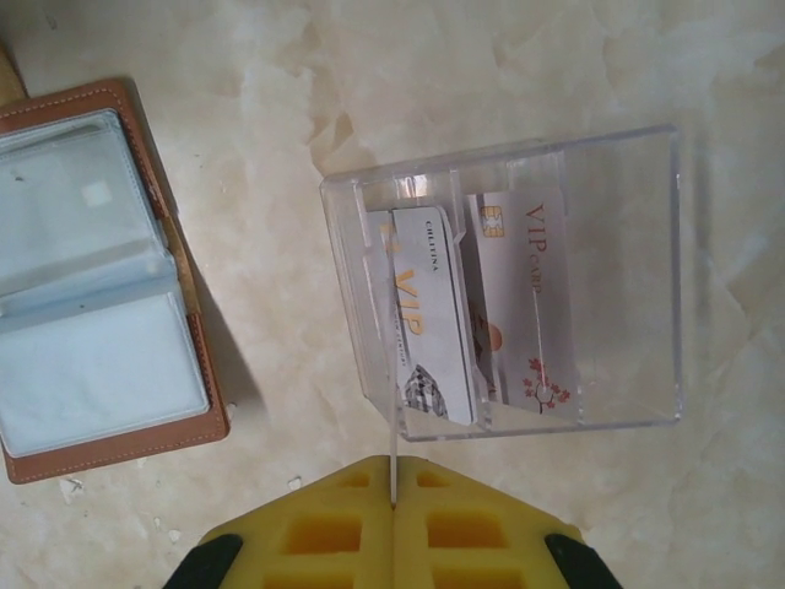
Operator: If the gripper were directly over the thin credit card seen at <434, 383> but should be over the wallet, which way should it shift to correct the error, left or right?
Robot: left
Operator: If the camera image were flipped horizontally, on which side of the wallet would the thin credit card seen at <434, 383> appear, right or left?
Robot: left
